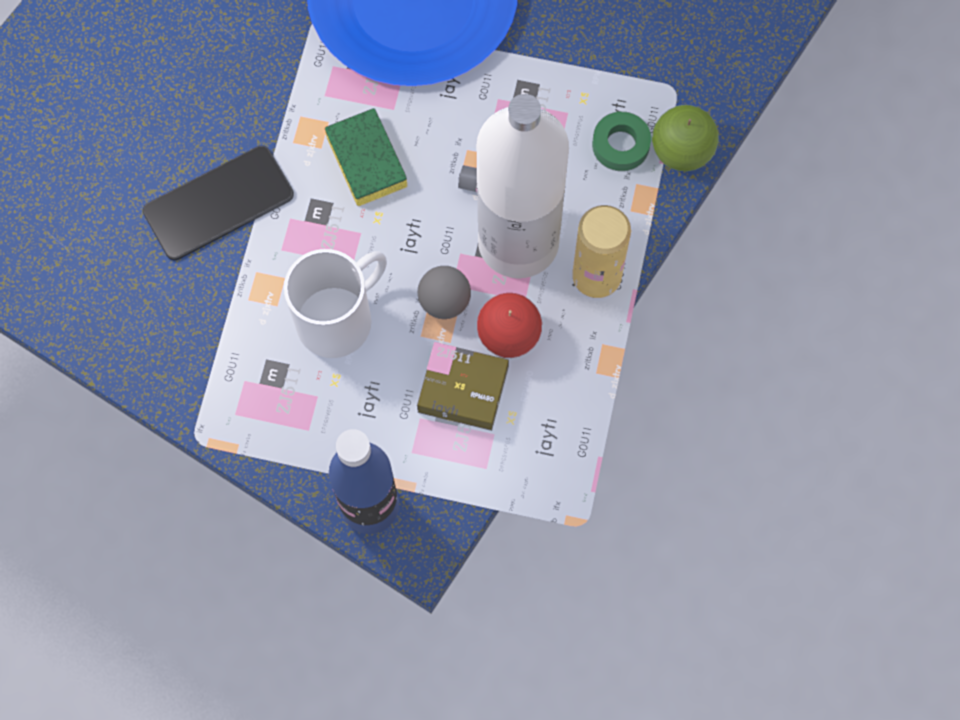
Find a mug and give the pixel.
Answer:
(330, 298)

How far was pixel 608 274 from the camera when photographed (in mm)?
1719

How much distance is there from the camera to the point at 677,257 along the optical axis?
260.2 cm

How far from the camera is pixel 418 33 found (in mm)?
1884

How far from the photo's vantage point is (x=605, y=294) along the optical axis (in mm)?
1775

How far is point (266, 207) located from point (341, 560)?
79.0cm

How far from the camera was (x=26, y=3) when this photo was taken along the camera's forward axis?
1903mm

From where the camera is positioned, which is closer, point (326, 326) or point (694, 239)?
point (326, 326)

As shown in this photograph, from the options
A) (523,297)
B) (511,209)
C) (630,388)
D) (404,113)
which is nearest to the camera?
(511,209)

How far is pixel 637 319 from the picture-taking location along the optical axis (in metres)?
2.57

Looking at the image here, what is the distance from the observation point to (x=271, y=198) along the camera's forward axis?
1816 mm

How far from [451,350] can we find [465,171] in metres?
0.20

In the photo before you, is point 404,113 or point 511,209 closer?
point 511,209

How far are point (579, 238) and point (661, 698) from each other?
3.121 ft

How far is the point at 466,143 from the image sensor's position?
6.053 feet

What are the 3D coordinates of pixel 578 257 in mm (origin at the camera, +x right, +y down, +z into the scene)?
(101, -105, 1713)

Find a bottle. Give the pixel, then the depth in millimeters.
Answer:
(363,483), 1553 millimeters

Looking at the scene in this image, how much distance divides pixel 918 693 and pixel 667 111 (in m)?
1.04

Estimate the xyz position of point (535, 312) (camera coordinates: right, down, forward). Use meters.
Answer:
(0.057, -0.049, 1.727)
